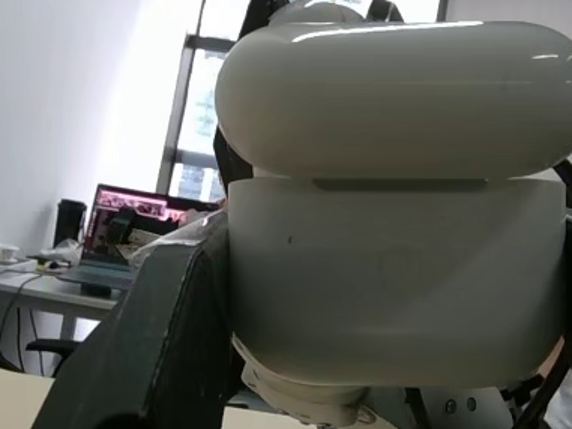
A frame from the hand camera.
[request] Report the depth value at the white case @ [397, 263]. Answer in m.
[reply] 0.086 m
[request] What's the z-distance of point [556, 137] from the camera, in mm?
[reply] 79 mm
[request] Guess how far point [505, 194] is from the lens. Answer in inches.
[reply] 3.4 in
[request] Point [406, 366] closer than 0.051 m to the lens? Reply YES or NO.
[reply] NO
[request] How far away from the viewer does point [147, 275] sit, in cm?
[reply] 7.9 cm
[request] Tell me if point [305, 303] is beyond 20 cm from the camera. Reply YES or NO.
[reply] NO
